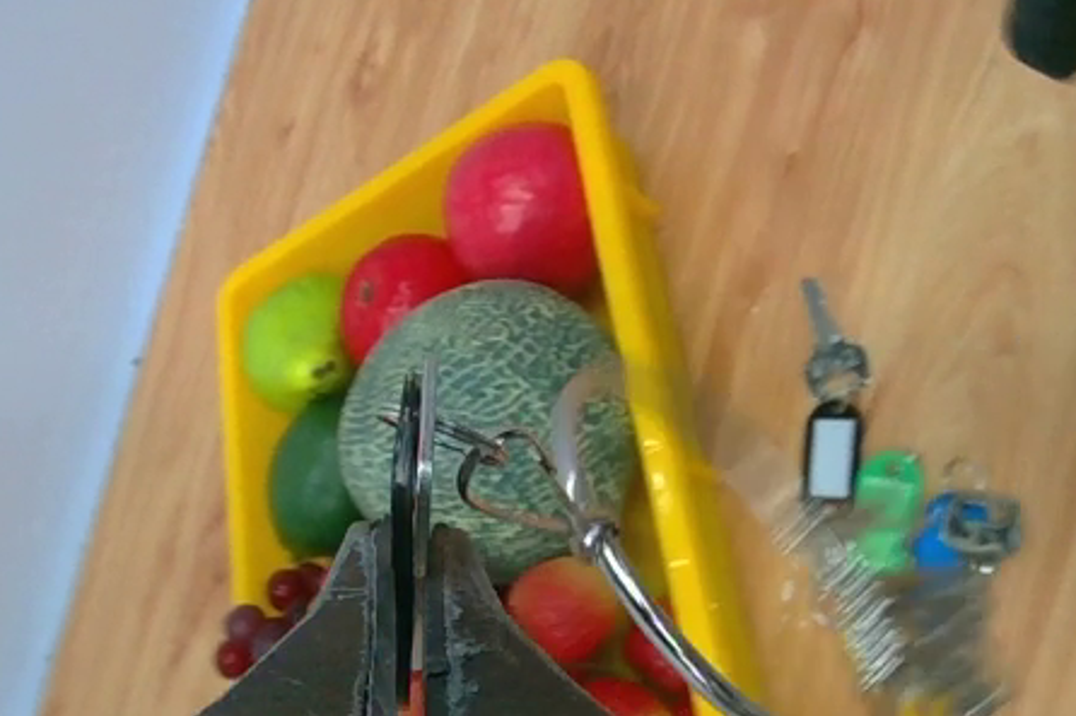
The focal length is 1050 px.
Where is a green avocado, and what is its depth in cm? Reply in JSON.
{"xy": [314, 509], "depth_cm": 50.2}
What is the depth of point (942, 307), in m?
0.38
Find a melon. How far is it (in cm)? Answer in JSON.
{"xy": [505, 333], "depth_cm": 38.0}
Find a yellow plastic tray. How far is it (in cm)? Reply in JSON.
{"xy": [676, 533], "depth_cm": 36.4}
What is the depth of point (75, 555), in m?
0.76
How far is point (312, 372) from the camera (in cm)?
49.9
